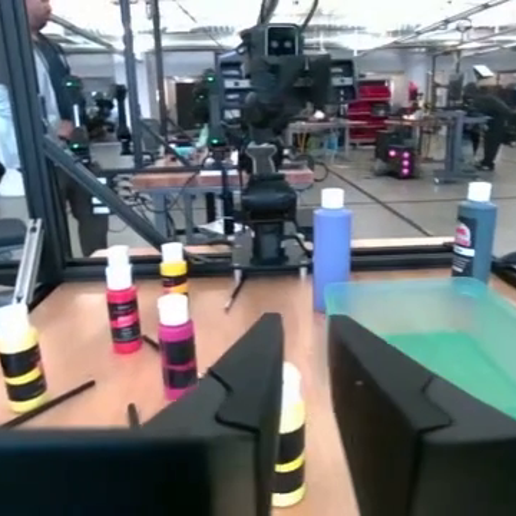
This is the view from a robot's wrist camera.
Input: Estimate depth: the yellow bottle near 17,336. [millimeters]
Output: Its depth is about 415 mm.
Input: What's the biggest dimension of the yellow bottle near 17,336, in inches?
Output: About 4.0 in.
